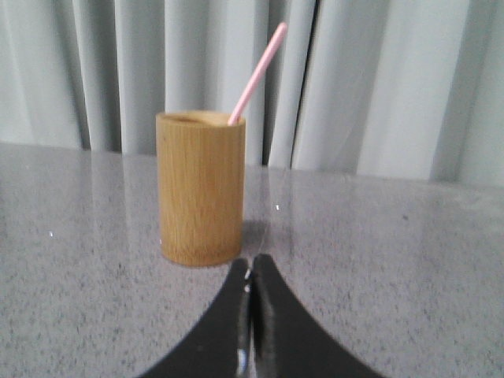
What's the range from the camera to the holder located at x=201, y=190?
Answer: approximately 32.7 cm
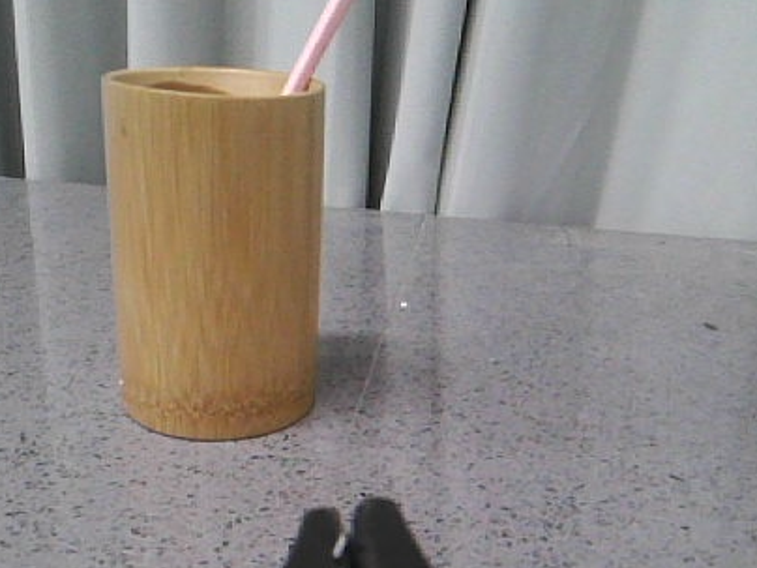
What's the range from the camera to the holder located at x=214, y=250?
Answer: approximately 31.7 cm
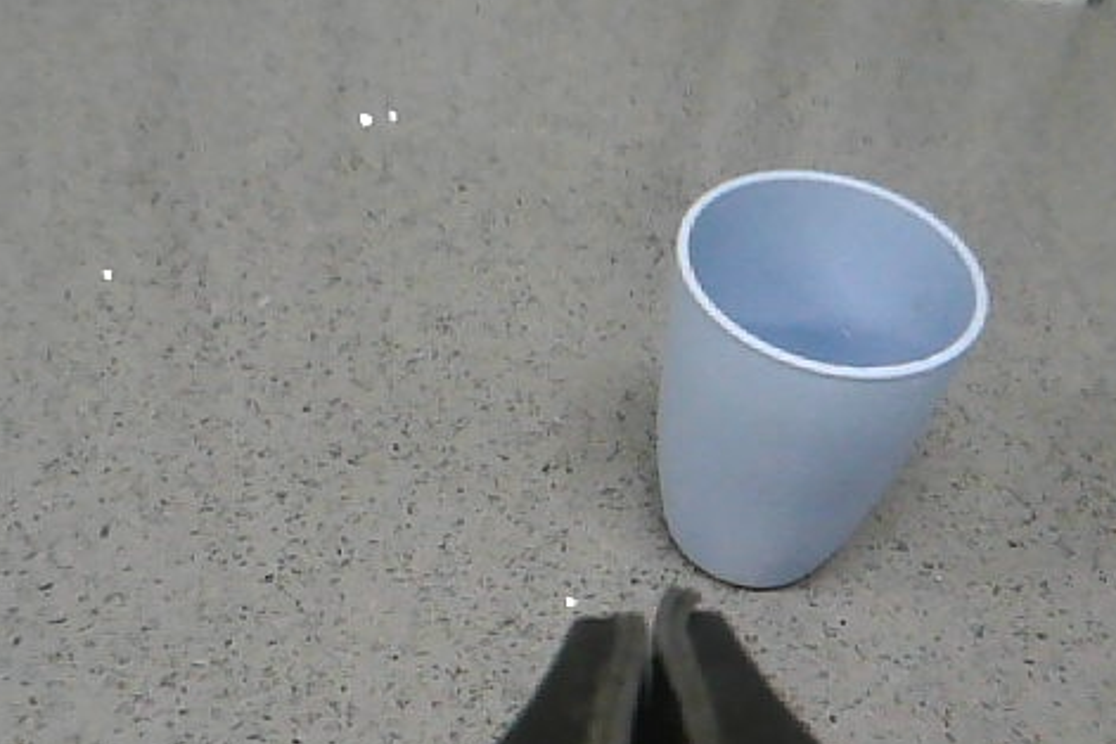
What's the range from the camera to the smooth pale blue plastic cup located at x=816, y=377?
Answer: approximately 25.9 cm
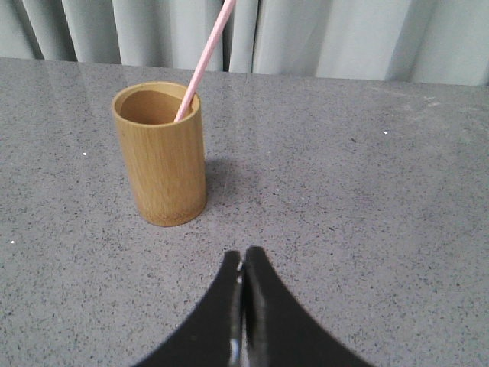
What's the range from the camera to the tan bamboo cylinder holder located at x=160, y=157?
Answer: approximately 33.5 cm
